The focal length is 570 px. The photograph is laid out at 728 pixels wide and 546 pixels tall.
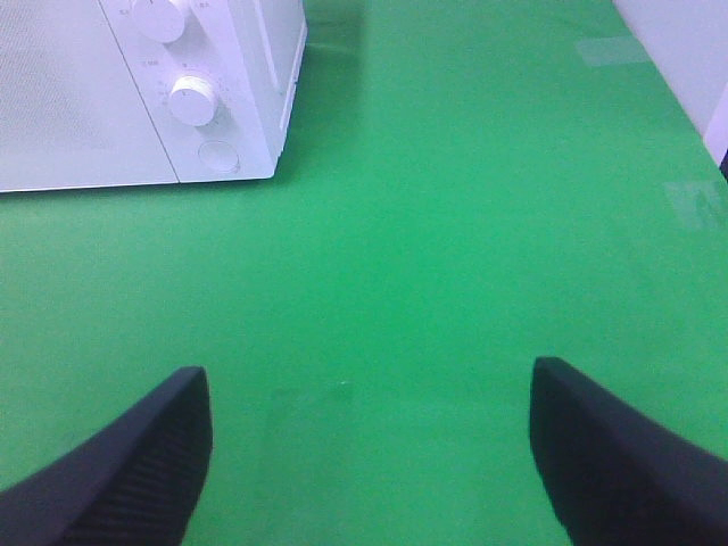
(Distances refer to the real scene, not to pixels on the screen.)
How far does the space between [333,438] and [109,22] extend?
340 mm

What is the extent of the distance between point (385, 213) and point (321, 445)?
21.7 centimetres

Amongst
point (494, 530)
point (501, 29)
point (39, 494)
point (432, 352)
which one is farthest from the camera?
point (501, 29)

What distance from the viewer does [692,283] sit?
436 millimetres

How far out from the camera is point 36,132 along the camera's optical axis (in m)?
0.50

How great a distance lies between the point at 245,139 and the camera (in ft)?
1.64

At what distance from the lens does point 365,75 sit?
66.4 centimetres

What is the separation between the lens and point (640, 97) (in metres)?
0.60

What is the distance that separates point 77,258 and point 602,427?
0.51 meters

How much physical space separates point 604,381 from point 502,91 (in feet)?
1.15

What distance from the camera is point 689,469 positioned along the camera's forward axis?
0.07m

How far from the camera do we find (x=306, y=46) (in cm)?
72.0

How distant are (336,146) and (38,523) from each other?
21.03 inches

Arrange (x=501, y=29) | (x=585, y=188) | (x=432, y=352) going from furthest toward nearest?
(x=501, y=29) > (x=585, y=188) > (x=432, y=352)

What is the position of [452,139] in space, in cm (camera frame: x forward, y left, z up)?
(57.5, -8.9, 11.4)

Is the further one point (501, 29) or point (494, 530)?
point (501, 29)

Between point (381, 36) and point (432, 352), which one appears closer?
point (432, 352)

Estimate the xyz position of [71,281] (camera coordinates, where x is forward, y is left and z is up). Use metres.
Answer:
(0.489, 0.250, -0.025)

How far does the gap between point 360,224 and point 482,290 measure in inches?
4.94

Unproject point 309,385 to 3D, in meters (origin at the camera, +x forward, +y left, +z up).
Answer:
(0.404, 0.039, -0.094)

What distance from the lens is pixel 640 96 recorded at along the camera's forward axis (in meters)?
0.60

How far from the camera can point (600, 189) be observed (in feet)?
1.68

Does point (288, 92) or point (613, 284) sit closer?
point (613, 284)
